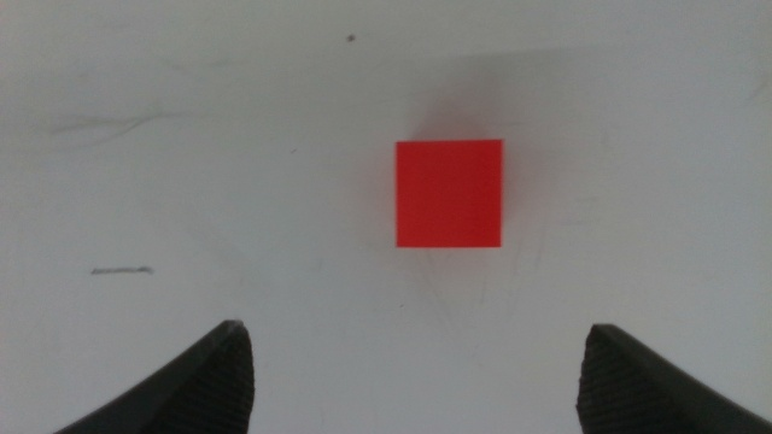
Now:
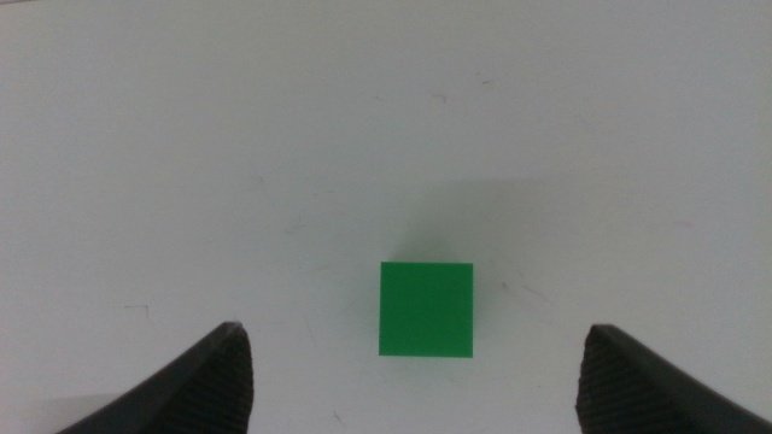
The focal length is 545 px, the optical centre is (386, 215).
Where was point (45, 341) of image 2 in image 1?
out of view
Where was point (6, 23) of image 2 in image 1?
out of view
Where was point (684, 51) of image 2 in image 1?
out of view
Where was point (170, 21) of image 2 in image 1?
out of view
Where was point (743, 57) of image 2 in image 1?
out of view
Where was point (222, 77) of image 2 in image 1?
out of view
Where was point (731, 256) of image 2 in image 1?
out of view
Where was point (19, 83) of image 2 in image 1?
out of view
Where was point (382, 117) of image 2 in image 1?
out of view
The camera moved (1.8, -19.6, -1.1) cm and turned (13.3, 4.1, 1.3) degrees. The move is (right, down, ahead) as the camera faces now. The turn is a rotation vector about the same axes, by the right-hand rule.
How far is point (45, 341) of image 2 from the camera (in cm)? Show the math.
Same point in image 1: out of view, so can't triangulate
Depth ~ 33.8 cm
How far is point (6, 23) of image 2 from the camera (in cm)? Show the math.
Same point in image 1: out of view, so can't triangulate
Depth ~ 35.9 cm
